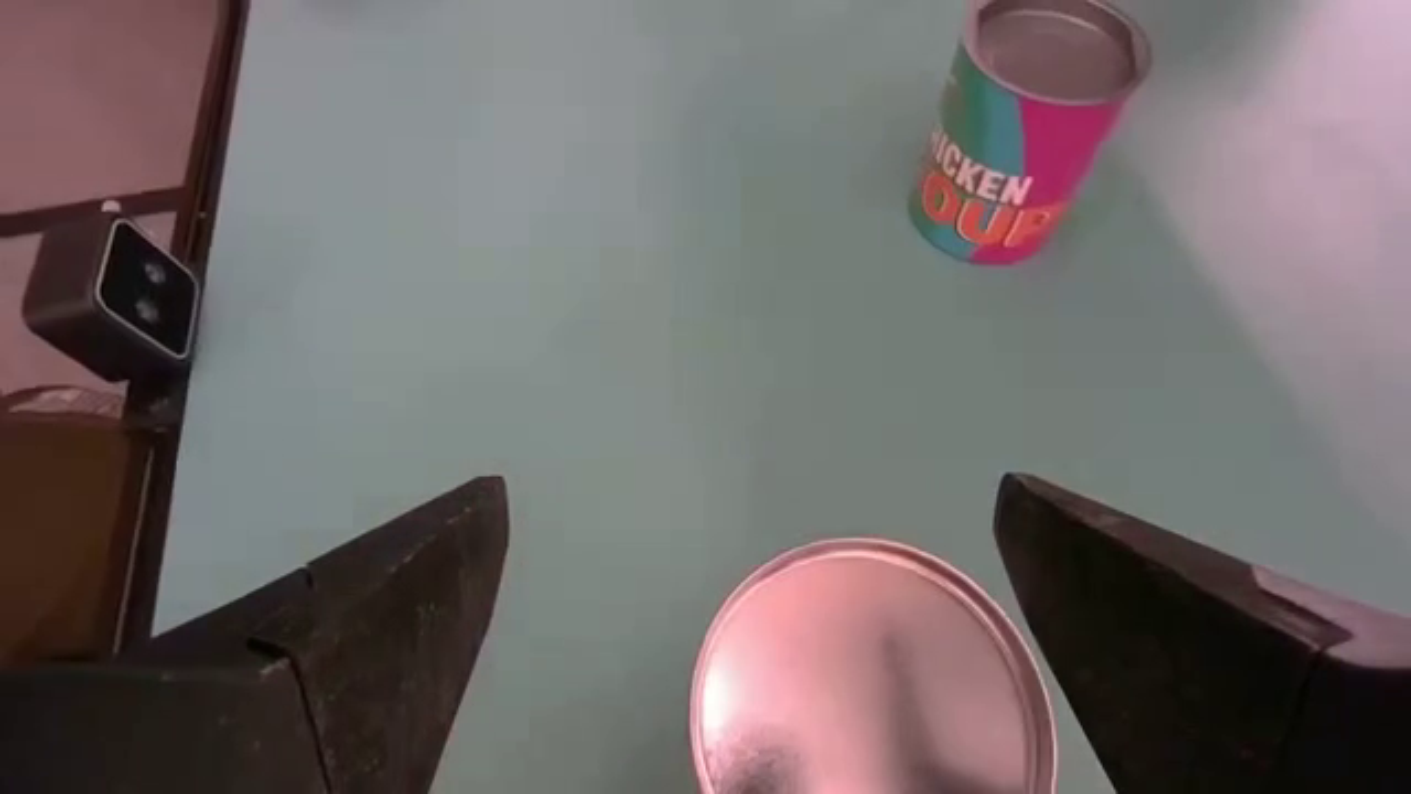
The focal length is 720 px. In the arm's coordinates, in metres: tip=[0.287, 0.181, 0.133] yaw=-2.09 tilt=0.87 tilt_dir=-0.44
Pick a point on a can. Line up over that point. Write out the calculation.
Can: pixel (867, 676)
Going straight down, the gripper lands at: (773, 592)
Offset right in the image ≈ 0.017 m
Offset up in the image ≈ -0.016 m
Image right, in the arm's axes = (cos(yaw), sin(yaw)) = (cos(-2.09), sin(-2.09)) = (-0.496, -0.868)
Image up, in the arm's axes = (-sin(yaw), cos(yaw)) = (0.868, -0.496)
Move = offset right · image right + offset up · image up = 0.017 · (-0.496, -0.868) + (-0.016) · (0.868, -0.496) = (-0.022, -0.007) m
Goal = tip + move = (0.287, 0.181) + (-0.022, -0.007) = (0.265, 0.174) m
Length of the move = √((-0.022)² + (-0.007)²) = 0.023 m
Lined up before moving (within 0.02 m)? 0.023 ≥ 0.02, so no
